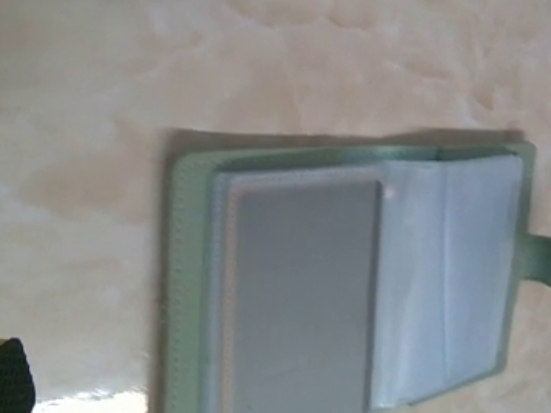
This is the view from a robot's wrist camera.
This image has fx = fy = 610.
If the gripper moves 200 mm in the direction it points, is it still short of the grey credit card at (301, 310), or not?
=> no
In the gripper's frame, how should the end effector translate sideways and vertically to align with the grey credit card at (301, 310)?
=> You'd move 0.008 m to the left and 0.058 m down.
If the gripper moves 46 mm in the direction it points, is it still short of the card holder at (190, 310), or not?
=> yes
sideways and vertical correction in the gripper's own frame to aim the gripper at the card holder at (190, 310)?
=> To line the gripper up with the card holder at (190, 310) in its own frame, it should move 0.040 m to the left and 0.047 m down.
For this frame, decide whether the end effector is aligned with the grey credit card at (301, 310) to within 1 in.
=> no
